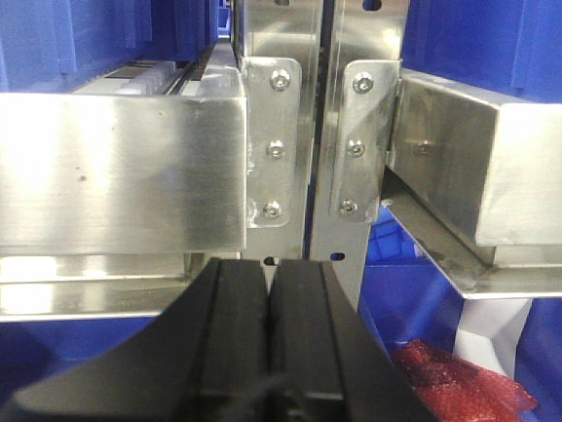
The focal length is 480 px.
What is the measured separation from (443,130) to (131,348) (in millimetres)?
235

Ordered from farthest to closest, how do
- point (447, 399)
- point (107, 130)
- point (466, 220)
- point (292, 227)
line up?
point (447, 399), point (292, 227), point (466, 220), point (107, 130)

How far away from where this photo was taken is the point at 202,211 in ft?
0.705

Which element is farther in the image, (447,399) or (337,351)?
(447,399)

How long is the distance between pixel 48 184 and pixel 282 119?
0.167m

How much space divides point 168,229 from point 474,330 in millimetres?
849

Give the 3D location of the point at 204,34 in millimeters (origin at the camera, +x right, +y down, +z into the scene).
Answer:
(-115, -265, 708)

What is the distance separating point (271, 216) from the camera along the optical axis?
0.351 metres

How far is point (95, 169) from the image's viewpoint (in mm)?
196

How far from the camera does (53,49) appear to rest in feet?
0.958

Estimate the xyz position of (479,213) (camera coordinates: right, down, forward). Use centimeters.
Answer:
(9.6, 0.1, 23.8)

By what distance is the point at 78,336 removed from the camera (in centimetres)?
86.6

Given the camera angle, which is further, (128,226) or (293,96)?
(293,96)

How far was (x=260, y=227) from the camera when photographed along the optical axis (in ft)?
1.211

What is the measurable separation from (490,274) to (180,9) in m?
0.569

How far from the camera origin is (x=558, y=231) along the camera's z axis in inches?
9.50

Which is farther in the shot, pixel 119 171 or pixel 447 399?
pixel 447 399

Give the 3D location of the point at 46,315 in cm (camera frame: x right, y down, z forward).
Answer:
(-10.4, 4.6, 21.2)

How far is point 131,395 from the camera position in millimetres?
61

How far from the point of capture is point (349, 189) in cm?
36.7

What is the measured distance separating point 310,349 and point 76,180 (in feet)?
0.498

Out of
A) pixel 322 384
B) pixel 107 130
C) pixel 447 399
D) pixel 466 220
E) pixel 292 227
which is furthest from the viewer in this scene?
pixel 447 399

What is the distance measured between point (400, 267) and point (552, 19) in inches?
23.57
